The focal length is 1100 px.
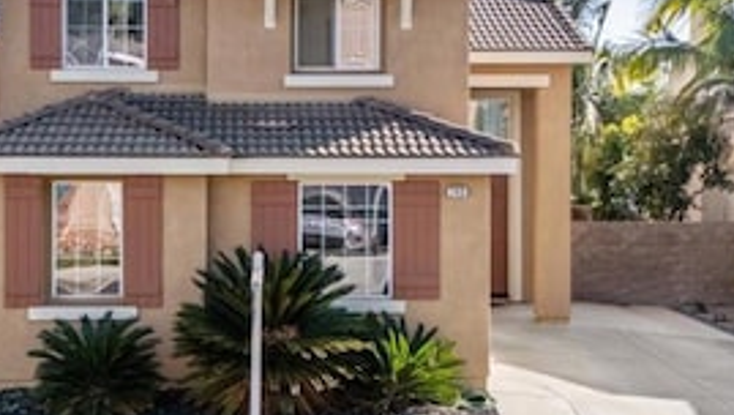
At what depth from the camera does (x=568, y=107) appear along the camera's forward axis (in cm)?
2012

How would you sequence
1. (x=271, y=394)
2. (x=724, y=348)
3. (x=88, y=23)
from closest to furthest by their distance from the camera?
1. (x=271, y=394)
2. (x=88, y=23)
3. (x=724, y=348)

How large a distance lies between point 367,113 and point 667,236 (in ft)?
32.6

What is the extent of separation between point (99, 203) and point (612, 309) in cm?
1188

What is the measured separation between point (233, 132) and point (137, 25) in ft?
9.13

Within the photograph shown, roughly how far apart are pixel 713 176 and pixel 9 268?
1649cm

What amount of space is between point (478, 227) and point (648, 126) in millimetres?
11283

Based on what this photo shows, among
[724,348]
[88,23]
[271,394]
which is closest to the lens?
[271,394]

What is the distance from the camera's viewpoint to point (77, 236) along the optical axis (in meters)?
14.3

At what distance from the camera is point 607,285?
76.5 feet

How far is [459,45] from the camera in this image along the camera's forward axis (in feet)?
54.0

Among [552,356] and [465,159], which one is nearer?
[465,159]

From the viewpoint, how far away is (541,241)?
2011cm

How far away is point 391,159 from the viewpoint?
1429 cm

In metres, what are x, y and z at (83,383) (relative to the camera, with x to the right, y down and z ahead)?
(-3.39, 2.10, 12.96)

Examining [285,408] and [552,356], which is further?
[552,356]

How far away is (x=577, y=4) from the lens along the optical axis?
31.3 metres

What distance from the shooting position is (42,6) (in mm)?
15893

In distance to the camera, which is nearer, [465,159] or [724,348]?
[465,159]

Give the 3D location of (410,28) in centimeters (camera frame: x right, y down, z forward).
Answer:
(62, -263, 1633)

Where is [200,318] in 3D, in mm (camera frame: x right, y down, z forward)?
(-1996, 1321, 13119)

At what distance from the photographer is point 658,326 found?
20818 millimetres

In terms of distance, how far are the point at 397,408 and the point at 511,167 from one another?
338 cm
